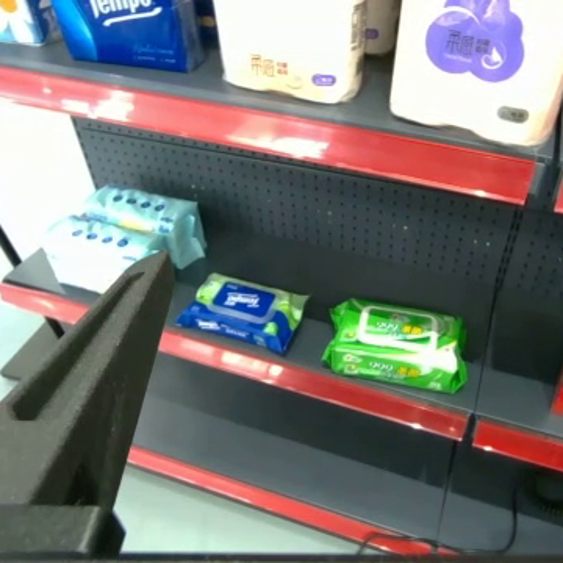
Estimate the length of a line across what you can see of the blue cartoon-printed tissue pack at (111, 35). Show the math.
Actual size ≈ 15.2 cm
Opposite edges: (64, 35), (199, 35)
Apparent size = 199 − 64 = 135 px
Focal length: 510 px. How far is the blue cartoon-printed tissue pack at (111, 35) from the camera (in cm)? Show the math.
Depth = focal length × actual size ÷ apparent size = 510 × 15.2 ÷ 135 = 57.4 cm
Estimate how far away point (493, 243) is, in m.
0.797
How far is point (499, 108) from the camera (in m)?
0.433
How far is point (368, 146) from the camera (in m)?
0.473
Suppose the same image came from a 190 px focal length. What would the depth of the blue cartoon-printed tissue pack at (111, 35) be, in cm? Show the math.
Depth = focal length × actual size ÷ apparent size = 190 × 15.2 ÷ 135 = 21.4 cm
